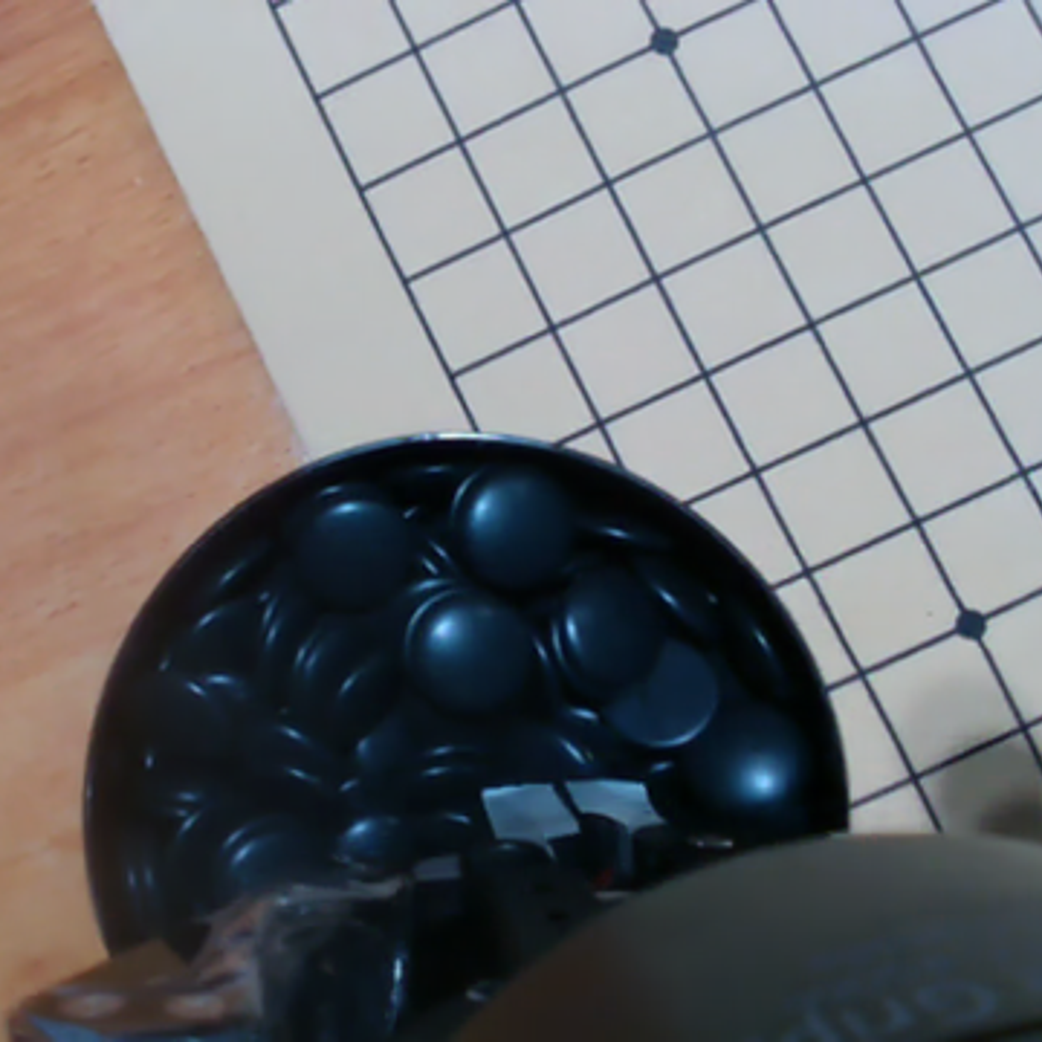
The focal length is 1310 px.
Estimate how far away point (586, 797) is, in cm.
22.4
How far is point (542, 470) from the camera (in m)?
0.229
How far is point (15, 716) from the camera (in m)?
0.277
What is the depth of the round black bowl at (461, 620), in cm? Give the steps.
Actual size ≈ 12.0 cm
Edge pixels: (96, 723), (781, 608)
Size in pixels = √((781 − 96)² + (723 − 608)²) = 695 px
Distance = focal length × actual size / size in pixels = 1310 × 12.0 / 695 = 22.6 cm
